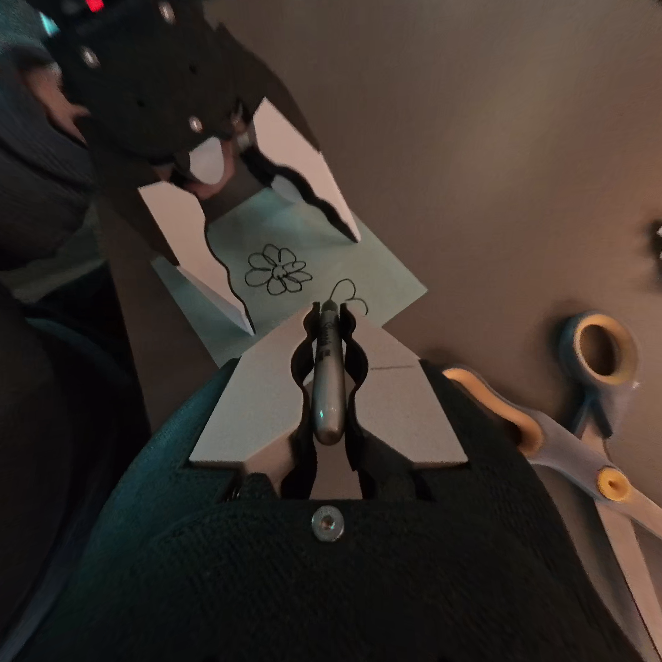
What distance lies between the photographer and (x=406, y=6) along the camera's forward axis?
289 millimetres

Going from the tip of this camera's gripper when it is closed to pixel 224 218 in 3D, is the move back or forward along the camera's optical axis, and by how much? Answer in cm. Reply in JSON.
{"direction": "forward", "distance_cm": 7.8}

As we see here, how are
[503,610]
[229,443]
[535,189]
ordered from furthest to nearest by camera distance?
[535,189], [229,443], [503,610]

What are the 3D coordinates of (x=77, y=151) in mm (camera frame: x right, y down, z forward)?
(-163, -115, 178)

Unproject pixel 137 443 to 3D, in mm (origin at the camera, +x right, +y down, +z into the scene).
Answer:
(-199, 116, 285)

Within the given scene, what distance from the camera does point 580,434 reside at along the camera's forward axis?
0.554 feet

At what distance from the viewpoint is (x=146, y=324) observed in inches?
8.22

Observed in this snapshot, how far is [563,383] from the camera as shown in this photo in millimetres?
185

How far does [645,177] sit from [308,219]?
10.77 inches

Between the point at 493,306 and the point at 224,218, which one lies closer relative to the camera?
the point at 493,306

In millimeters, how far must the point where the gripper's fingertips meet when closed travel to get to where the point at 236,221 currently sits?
134

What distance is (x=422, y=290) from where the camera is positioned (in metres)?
0.207

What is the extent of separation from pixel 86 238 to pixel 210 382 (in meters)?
1.543

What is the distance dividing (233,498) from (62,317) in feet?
1.427

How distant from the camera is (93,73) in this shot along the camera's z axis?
121 mm

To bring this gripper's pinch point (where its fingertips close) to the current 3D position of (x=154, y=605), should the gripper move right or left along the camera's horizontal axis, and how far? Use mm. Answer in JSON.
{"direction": "left", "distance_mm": 26}

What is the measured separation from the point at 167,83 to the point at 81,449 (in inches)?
10.44

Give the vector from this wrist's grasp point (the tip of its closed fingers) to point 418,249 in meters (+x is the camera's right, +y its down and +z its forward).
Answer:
(0.069, -0.050, 0.063)

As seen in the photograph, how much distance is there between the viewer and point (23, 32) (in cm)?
154.0

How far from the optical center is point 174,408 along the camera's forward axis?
191mm

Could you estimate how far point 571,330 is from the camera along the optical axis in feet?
0.606

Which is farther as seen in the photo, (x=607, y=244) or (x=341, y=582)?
(x=607, y=244)

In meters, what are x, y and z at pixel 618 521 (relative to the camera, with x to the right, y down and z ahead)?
(0.162, 0.108, 0.157)

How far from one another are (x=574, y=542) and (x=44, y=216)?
0.413 metres

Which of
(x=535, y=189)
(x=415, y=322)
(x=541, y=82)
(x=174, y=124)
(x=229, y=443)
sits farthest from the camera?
(x=541, y=82)

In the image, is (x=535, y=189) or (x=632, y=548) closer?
(x=632, y=548)

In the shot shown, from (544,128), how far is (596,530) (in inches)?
11.95
